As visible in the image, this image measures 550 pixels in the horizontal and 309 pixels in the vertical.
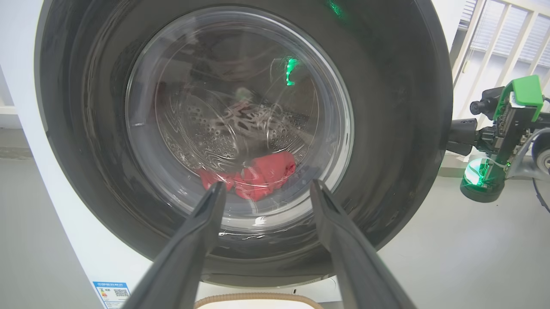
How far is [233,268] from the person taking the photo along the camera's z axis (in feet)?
1.16

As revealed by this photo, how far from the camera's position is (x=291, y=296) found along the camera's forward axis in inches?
16.63

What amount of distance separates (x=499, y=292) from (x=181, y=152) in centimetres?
100.8

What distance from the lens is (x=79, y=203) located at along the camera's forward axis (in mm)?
318

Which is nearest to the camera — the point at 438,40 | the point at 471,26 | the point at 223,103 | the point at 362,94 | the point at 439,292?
the point at 438,40

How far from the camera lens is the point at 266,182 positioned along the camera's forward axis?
15.68 inches

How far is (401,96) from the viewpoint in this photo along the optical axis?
0.810ft

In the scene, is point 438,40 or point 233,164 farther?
point 233,164

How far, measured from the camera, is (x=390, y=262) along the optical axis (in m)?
0.70

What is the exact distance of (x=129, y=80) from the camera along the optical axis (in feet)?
0.87

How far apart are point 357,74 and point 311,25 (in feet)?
0.27

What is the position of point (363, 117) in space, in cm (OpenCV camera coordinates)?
(12.0, -6.6, 28.5)

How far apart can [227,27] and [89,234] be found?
0.40 meters

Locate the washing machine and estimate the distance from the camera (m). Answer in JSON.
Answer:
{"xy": [57, 137], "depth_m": 0.221}

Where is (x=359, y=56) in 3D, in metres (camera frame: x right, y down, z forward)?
(0.099, -0.130, 0.246)

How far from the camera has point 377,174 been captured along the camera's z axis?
30.0 centimetres

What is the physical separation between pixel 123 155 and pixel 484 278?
41.96 inches

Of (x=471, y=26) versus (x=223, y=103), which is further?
(x=471, y=26)
